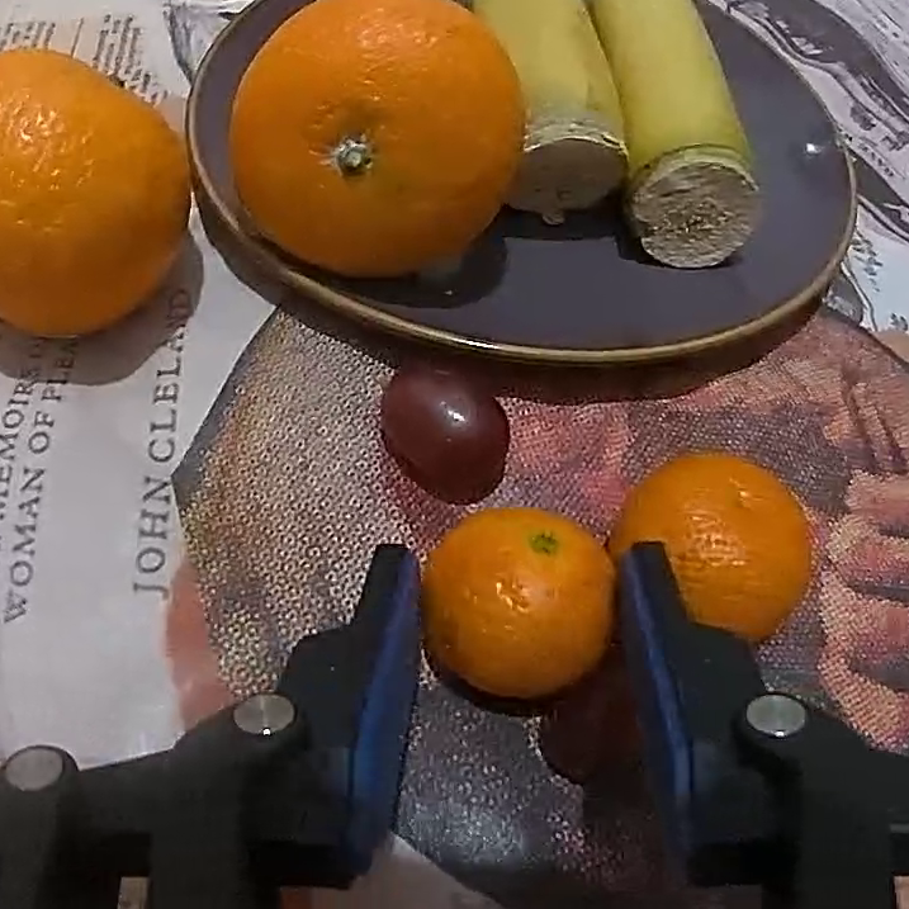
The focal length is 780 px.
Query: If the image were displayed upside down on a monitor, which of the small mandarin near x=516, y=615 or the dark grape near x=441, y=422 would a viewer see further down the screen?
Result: The dark grape
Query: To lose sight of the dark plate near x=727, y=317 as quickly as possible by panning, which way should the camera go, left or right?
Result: Left
